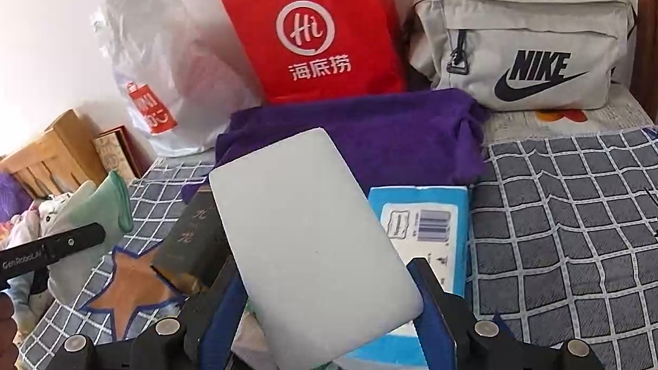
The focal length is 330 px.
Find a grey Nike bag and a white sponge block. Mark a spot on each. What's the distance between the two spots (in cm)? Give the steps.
Grey Nike bag: pixel (518, 52), depth ~ 35.8 cm
White sponge block: pixel (327, 284), depth ~ 9.9 cm
Difference across the image ~ 31.9 cm
Depth difference = 35.8 - 9.9 = 25.9 cm
Total distance = sqrt(difference across the image**2 + depth difference**2) = sqrt(31.9**2 + 25.9**2) = 41.1 cm
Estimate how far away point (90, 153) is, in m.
0.860
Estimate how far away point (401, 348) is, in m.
0.188
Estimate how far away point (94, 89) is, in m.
0.758
